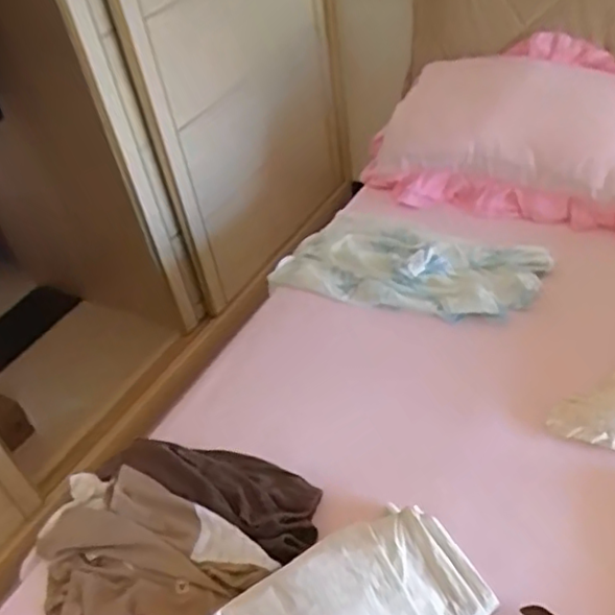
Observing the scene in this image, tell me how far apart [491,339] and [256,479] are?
1.698 ft

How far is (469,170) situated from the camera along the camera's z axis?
5.238 ft

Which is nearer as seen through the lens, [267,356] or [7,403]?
[267,356]

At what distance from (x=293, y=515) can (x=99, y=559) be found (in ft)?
0.969

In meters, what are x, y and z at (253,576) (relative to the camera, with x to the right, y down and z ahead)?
(-0.077, 0.376, 0.914)

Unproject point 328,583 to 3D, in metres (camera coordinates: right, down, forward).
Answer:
(0.027, 0.365, 0.860)

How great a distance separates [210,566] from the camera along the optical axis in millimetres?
949

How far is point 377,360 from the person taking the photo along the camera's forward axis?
4.202ft

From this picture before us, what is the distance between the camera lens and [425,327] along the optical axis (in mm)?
1312

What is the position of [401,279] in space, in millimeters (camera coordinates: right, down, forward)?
(193, -56, 1395)

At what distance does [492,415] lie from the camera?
46.53 inches

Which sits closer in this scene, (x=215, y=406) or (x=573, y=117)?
(x=215, y=406)

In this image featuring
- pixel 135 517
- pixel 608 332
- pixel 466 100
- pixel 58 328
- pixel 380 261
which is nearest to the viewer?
pixel 135 517

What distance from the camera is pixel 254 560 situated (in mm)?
957

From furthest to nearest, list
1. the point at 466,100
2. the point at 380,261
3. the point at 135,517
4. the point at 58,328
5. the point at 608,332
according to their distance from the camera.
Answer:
the point at 58,328
the point at 466,100
the point at 380,261
the point at 608,332
the point at 135,517

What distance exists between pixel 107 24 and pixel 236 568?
1.280m

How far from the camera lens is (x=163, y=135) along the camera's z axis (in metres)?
1.781

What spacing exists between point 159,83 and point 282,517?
119.4 centimetres

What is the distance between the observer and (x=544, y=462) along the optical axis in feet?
3.652

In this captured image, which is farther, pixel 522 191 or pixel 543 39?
pixel 543 39

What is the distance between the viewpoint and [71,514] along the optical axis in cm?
106.7

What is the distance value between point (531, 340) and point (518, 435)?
0.636 feet

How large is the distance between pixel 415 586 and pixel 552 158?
3.381 ft
